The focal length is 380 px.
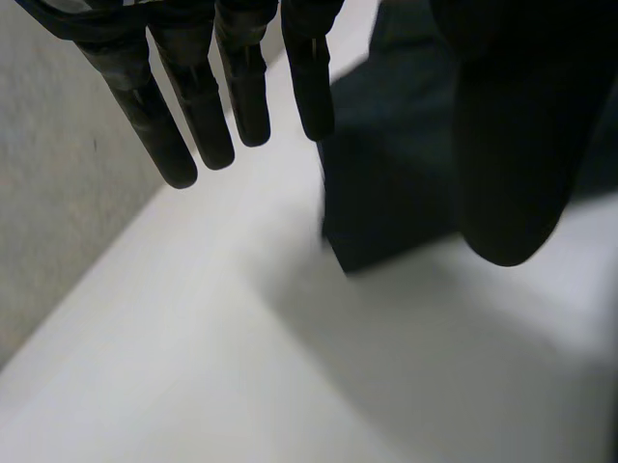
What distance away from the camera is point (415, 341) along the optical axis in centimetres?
24.3

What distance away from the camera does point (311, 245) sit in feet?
1.081

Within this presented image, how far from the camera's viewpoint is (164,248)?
0.446 meters

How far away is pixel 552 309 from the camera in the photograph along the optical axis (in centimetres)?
21.1

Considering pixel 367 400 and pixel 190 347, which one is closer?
pixel 367 400

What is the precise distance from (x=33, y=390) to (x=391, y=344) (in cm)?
42.1

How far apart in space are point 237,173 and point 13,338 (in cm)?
38.1

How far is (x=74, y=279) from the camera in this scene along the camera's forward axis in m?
0.522

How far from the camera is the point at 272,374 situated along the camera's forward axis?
28.4 cm

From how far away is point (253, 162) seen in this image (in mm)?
444

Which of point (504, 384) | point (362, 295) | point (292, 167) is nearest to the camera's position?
point (504, 384)

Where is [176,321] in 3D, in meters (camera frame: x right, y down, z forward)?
(-0.130, 0.085, 0.367)

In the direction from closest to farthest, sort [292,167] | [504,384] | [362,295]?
1. [504,384]
2. [362,295]
3. [292,167]

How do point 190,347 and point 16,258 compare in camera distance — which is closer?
point 190,347

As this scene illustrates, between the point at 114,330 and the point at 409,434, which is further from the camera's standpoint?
the point at 114,330

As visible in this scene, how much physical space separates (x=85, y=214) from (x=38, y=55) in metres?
0.195

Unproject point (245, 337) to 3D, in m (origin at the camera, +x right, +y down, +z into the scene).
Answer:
(-0.053, 0.085, 0.315)

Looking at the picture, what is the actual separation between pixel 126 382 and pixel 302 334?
190mm

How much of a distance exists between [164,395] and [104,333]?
13.9cm

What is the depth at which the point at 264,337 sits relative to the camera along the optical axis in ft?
1.003

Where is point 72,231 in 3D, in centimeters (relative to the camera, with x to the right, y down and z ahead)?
(-31.8, -0.5, 50.5)

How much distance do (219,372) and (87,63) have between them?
409mm

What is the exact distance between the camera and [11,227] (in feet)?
1.540
